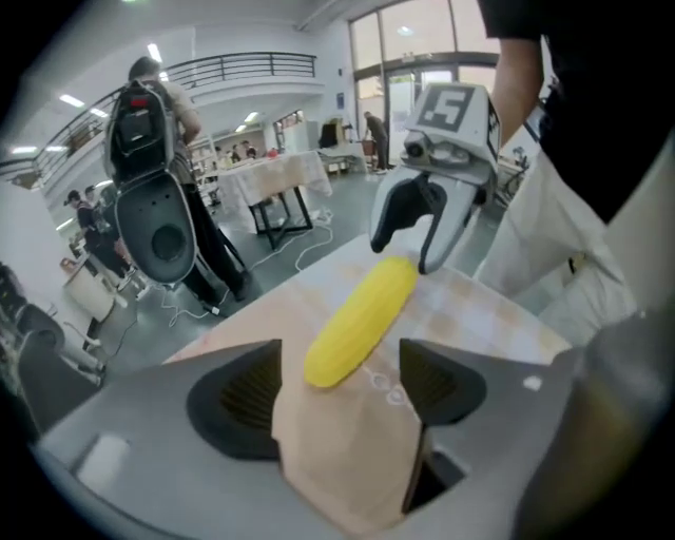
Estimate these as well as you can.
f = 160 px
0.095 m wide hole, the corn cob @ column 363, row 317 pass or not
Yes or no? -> Yes
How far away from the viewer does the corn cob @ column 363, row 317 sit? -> 136 mm
